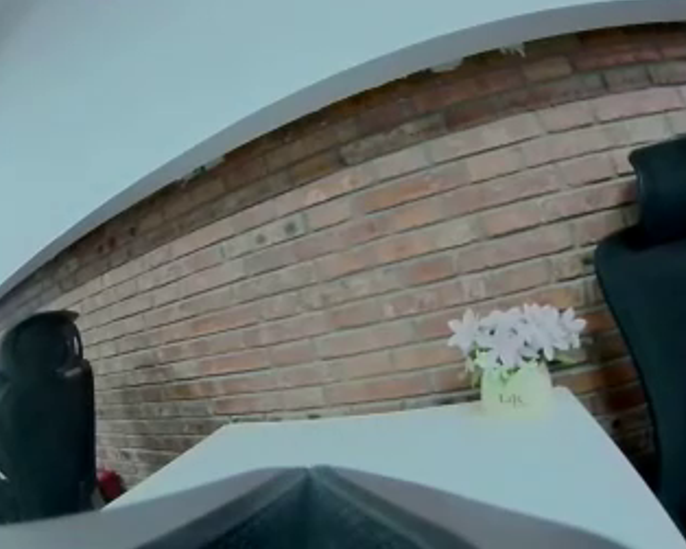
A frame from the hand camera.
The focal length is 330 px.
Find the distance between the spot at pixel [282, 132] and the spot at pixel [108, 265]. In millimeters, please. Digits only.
769
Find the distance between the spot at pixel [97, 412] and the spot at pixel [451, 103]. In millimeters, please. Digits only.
1576
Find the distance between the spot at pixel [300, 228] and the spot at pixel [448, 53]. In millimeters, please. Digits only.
496
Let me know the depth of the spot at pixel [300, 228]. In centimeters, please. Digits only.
77.7
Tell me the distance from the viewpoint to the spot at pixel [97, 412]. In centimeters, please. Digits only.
104.3
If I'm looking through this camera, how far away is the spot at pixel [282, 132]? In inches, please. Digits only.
30.9
